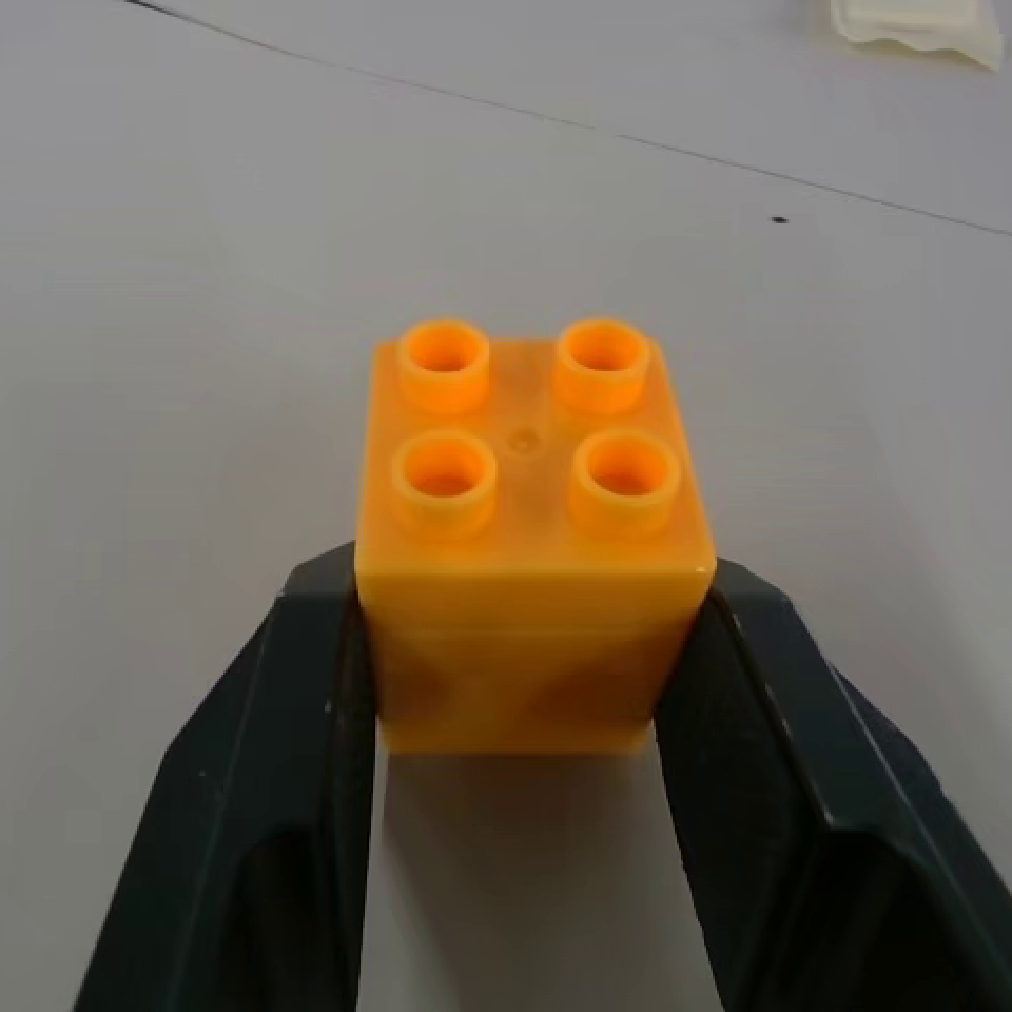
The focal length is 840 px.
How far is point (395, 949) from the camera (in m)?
0.079
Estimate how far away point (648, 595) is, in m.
0.073
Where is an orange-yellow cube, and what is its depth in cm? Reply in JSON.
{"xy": [536, 559], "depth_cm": 7.2}
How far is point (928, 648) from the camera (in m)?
0.101
